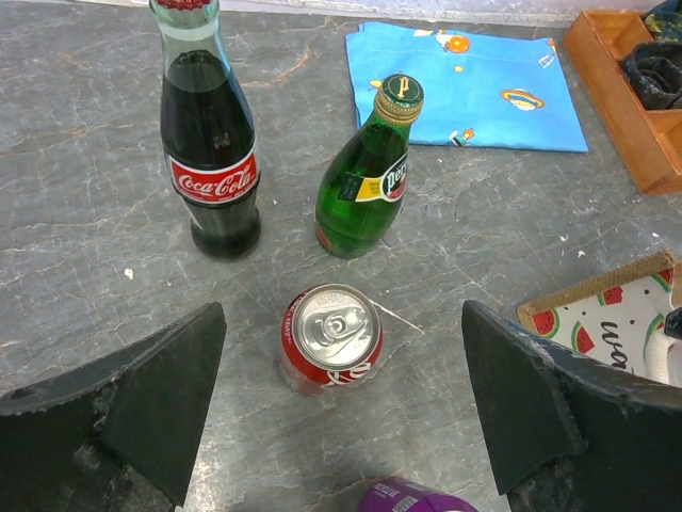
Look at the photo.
Is the distance from the camera to the red can located at (331, 339) greater than the distance to pixel (91, 25)? Answer yes or no.
No
What's the straight distance from the green bottle located at (367, 176) over to the red can located at (331, 339)? In millimetres, please.
Roughly 114 millimetres
Is the green bottle located at (367, 176) less than 120 millimetres from the camera? Answer yes or no.
No
Distance of the cola bottle located at (213, 160) from the lens? In millimetres, please.
Roughly 238 millimetres
